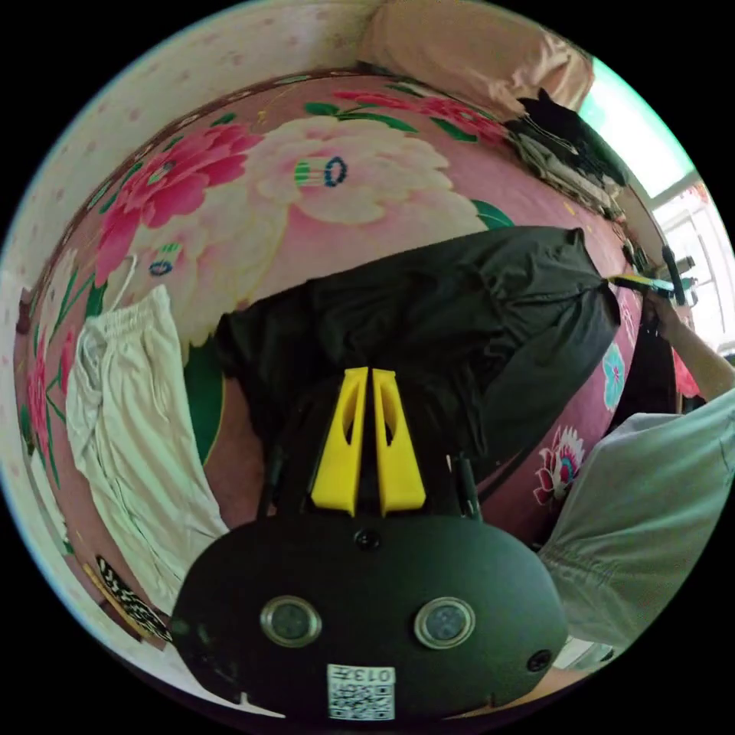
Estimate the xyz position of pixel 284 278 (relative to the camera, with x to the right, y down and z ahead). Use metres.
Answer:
(-0.104, -0.112, 0.230)

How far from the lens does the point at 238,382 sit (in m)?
0.208

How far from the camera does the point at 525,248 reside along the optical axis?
0.888 ft

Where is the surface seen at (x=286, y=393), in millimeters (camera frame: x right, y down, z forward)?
(-82, 20, 198)

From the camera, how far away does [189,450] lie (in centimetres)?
18.4

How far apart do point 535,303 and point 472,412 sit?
8.06 inches

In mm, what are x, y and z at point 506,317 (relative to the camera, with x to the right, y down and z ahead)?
(179, -73, 248)

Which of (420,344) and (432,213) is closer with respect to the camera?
(420,344)

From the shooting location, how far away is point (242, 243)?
0.231 meters

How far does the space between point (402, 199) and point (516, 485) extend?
0.446 m

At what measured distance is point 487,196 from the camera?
0.296 m

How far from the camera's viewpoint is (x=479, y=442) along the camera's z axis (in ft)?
0.701

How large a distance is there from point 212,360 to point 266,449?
0.393 ft

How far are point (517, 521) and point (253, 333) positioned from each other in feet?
1.390

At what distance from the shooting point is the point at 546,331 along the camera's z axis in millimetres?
253

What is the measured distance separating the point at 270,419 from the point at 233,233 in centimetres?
26.4

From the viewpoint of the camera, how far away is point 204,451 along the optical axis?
7.58 inches

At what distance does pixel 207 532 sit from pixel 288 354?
240 millimetres

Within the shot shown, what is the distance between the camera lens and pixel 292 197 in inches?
9.82

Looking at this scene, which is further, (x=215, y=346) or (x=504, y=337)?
(x=504, y=337)
